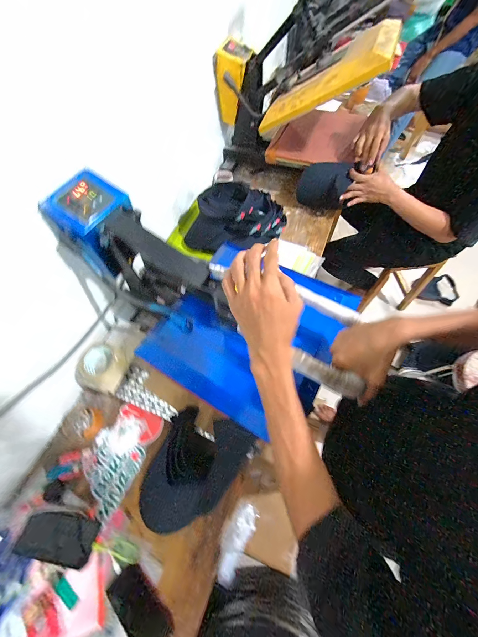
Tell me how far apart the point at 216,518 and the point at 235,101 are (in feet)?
4.344

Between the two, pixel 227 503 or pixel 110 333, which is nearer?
pixel 227 503

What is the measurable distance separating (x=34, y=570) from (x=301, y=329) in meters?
0.779

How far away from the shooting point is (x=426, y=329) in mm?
327

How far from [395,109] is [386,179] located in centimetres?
36.8

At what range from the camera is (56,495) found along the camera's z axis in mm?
567

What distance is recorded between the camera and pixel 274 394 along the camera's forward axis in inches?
11.27

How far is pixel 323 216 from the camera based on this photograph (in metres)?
0.941

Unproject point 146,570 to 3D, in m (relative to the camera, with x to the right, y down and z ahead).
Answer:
(-0.201, 0.552, 0.519)

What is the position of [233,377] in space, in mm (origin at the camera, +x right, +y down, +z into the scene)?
(-12, 116, 468)

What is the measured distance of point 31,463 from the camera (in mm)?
618

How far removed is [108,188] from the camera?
49.3cm

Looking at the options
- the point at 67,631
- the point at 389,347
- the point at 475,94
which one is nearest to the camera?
the point at 389,347

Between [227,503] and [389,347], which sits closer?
[389,347]

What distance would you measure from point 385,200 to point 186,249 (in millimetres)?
728

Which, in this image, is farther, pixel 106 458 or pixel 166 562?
pixel 106 458

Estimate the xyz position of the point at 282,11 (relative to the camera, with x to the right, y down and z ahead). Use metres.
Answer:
(0.171, -1.204, 0.930)

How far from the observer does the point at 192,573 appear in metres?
0.516

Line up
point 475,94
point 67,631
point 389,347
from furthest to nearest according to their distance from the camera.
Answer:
1. point 475,94
2. point 67,631
3. point 389,347

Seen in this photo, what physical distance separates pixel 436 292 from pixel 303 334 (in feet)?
5.506

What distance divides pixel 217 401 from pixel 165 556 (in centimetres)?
39.8

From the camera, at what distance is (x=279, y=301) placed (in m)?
0.275

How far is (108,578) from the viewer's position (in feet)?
1.657
